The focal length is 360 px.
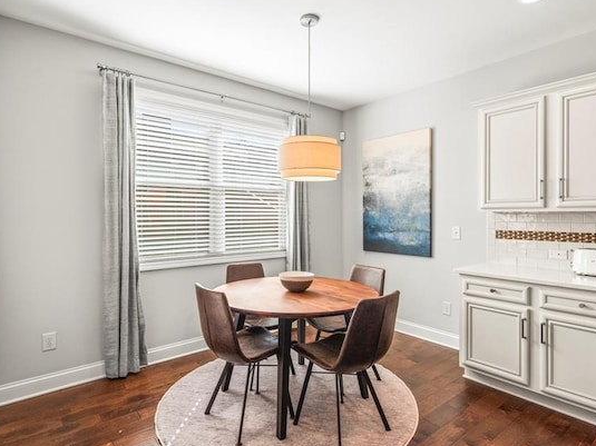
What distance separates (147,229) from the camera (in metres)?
3.21

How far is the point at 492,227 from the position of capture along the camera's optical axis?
10.6 feet

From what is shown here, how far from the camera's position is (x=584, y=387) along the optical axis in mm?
2204

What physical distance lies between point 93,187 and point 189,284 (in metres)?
1.18

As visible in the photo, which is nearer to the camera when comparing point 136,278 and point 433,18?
point 433,18

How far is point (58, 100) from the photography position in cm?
274

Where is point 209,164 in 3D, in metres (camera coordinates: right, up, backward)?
(-0.86, 0.58, -3.57)

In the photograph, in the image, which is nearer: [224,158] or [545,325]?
[545,325]

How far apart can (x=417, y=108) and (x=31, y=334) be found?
3.94 meters

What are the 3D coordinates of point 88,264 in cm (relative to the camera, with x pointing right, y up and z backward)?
(-163, -32, -287)

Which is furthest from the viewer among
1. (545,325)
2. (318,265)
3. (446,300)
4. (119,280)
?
(318,265)

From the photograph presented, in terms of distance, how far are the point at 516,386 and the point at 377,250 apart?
2.00 m

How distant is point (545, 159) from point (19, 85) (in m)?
3.78

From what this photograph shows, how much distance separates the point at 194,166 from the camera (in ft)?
11.4

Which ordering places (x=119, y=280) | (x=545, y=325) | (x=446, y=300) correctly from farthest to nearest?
(x=446, y=300) > (x=119, y=280) > (x=545, y=325)

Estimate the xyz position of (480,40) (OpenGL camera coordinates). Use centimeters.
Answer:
(142, 142, -280)

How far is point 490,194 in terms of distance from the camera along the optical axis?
2.91 meters

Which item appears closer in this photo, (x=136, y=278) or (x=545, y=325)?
(x=545, y=325)

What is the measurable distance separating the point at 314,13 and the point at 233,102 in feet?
4.84

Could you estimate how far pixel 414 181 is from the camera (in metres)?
3.84

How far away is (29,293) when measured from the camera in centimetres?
264

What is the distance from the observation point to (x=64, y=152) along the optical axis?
277 cm

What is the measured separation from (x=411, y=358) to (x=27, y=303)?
3079 mm
